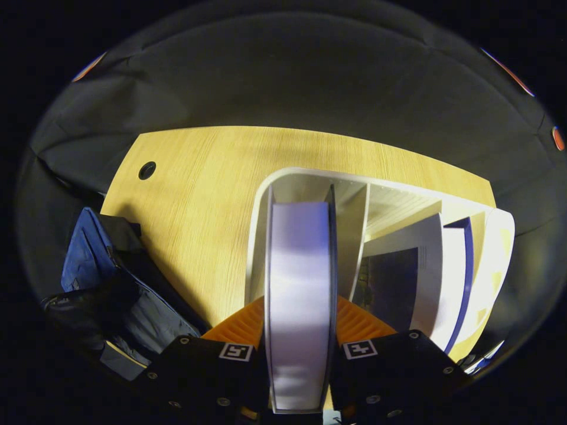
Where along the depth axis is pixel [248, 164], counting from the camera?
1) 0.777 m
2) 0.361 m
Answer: 2) 0.361 m
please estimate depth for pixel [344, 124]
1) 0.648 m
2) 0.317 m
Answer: 2) 0.317 m
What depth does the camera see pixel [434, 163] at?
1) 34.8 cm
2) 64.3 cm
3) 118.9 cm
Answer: 1) 34.8 cm
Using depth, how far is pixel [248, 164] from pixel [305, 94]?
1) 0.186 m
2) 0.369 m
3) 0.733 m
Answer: 1) 0.186 m
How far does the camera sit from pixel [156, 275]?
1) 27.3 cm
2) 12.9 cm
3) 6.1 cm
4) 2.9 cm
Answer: 1) 27.3 cm
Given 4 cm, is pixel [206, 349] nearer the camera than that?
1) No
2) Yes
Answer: 1) No
